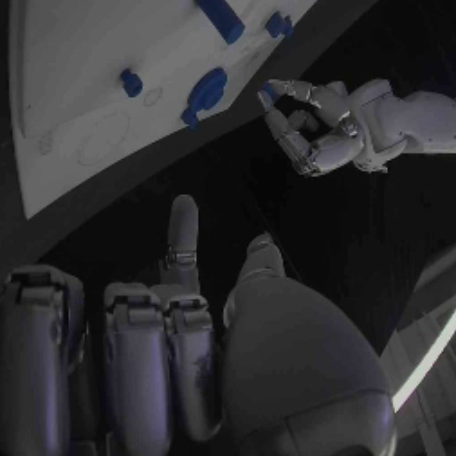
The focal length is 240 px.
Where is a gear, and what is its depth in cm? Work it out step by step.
Pixel: (206, 98)
Edge pixels: (182, 117), (226, 73)
Apparent size = √((226 − 182)² + (117 − 73)²) = 62 px
Actual size ≈ 7.4 cm
Depth = focal length × actual size / apparent size = 240 × 7.4 / 62 = 28.6 cm
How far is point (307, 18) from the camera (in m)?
0.316
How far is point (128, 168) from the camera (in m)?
0.319
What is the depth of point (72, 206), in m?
0.261
